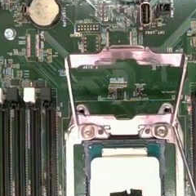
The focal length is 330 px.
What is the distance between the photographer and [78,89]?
213 mm

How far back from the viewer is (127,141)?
208 mm

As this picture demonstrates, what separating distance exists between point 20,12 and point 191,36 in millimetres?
114

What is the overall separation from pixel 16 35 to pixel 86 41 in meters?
0.047

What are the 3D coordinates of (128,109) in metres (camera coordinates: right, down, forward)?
(0.020, 0.007, 0.212)

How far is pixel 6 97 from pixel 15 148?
0.115 feet

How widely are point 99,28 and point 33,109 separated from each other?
0.220ft

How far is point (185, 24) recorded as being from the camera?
0.682 ft

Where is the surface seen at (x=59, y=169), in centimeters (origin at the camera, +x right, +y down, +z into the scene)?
(-2.4, 4.6, 21.5)

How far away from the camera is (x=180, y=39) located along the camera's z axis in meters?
0.209

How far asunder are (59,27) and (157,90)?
7.6cm

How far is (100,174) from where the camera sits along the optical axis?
8.12 inches

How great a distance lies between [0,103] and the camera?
0.662 feet

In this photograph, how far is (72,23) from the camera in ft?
0.695

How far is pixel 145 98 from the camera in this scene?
21.1cm

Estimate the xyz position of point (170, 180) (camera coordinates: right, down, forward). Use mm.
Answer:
(46, 52, 211)

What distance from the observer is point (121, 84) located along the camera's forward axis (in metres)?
0.212
